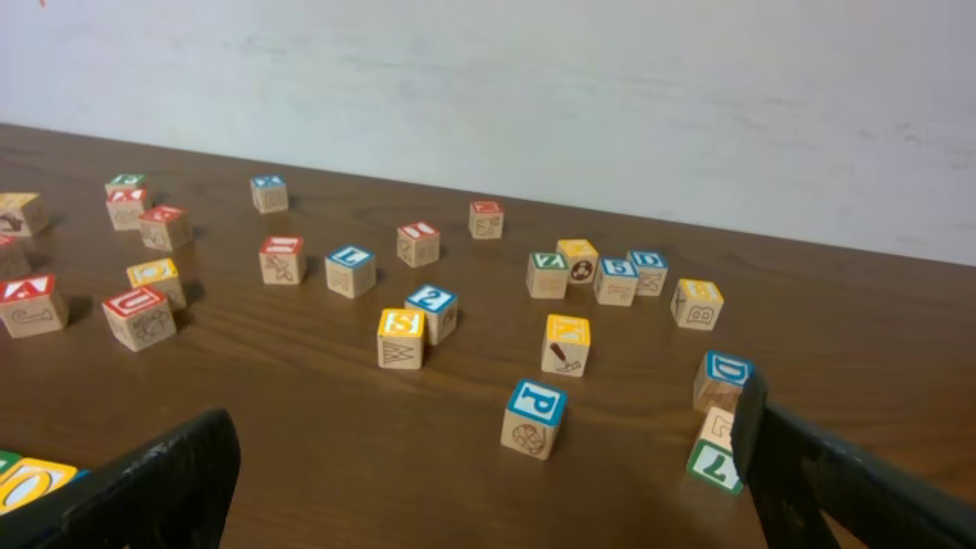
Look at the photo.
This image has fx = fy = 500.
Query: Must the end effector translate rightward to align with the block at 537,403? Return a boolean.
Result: True
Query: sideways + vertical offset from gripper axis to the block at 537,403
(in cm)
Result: Right: 3 cm, then down: 12 cm
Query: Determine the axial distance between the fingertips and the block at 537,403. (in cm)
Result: 16 cm
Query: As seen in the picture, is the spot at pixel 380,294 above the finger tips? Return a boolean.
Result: True
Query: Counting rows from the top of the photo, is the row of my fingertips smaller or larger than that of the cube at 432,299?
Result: Larger
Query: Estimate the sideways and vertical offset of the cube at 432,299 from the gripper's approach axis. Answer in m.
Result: Left: 0.04 m, then down: 0.10 m
